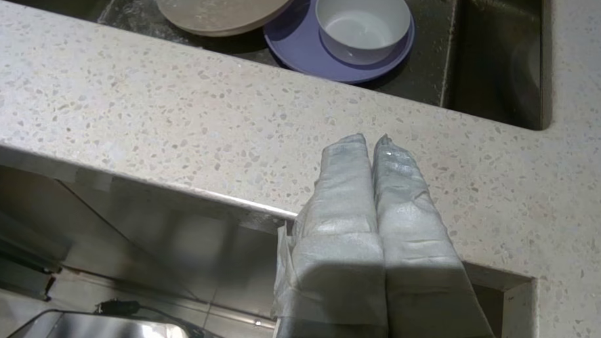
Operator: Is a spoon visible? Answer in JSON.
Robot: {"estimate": false}
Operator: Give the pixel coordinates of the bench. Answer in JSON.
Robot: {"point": [233, 118]}
